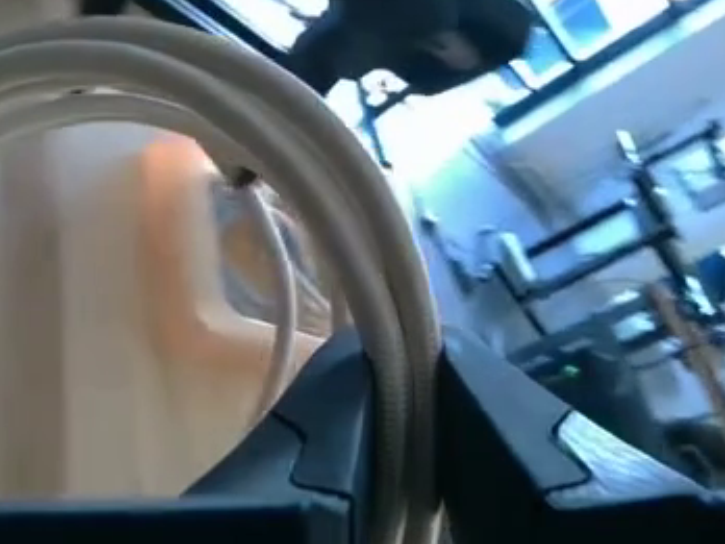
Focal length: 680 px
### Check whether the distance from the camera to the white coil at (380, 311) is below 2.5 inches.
no

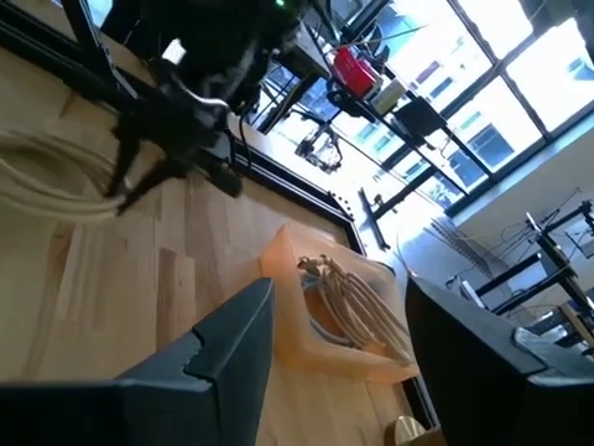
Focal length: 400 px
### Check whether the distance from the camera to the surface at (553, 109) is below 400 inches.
yes

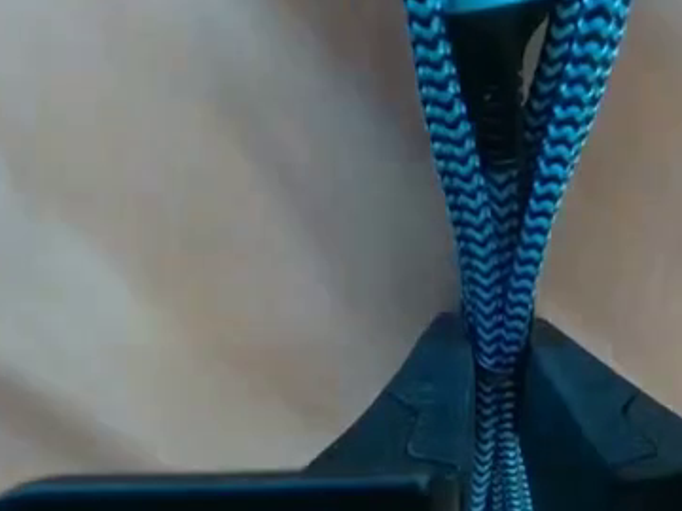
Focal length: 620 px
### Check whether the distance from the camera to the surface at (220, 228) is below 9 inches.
yes

